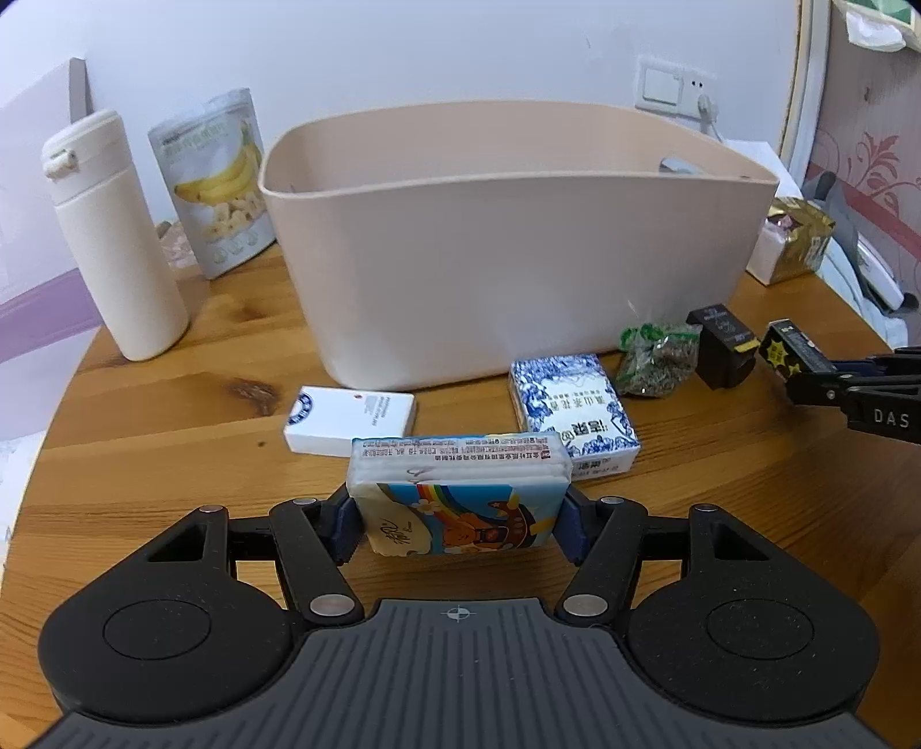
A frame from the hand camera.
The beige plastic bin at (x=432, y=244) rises 0.12 m from the table.
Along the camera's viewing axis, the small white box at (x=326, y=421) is 0.20 m out.
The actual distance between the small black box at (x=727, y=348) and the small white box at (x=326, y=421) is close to 0.22 m.
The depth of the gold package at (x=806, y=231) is 0.28 m.
